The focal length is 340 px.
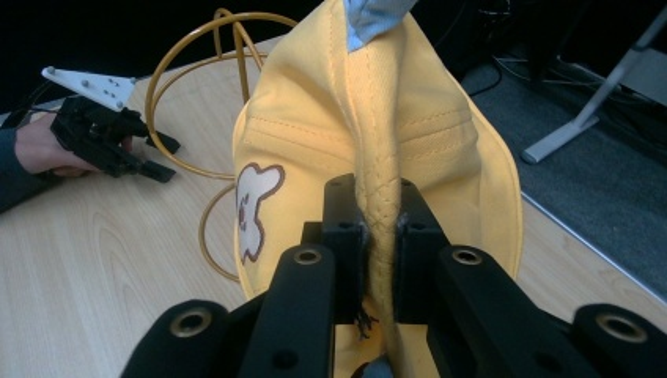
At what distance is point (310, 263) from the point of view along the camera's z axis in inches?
2.74

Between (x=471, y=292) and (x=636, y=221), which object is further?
(x=636, y=221)

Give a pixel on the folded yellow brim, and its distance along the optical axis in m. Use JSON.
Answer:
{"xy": [381, 229], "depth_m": 0.088}

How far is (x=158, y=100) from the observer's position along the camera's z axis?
1.880 feet

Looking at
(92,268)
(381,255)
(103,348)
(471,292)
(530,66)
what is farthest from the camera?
(530,66)

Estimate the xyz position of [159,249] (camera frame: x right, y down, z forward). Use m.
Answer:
(-0.204, 0.072, 0.401)

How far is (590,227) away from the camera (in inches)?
47.68

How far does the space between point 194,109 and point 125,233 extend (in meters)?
0.242

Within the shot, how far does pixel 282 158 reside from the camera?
0.449ft

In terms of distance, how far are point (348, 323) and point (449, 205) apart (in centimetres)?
7.5

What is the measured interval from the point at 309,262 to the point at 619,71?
1701 mm

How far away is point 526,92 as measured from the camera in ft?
5.654

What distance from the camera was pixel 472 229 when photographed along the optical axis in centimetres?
14.3

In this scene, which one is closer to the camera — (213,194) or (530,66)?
(213,194)

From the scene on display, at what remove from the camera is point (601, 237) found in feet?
3.899

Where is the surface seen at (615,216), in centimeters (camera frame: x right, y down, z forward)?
(104.0, 10.3, 124.7)

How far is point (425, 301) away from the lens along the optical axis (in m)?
0.081

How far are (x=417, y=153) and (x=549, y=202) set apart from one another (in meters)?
1.391
